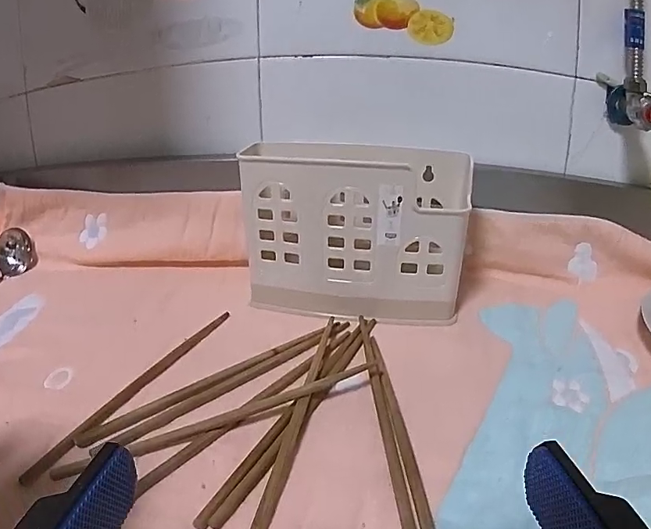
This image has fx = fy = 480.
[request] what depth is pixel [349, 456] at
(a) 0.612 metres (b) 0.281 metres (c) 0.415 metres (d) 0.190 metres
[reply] b
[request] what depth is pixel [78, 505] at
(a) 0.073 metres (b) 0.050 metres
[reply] a
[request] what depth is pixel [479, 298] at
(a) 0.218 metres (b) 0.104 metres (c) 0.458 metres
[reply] c
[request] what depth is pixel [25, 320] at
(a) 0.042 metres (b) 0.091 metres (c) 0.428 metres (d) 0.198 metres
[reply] c
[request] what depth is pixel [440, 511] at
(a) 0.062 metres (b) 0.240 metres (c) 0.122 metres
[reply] b
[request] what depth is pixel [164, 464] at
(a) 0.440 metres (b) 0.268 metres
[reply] b
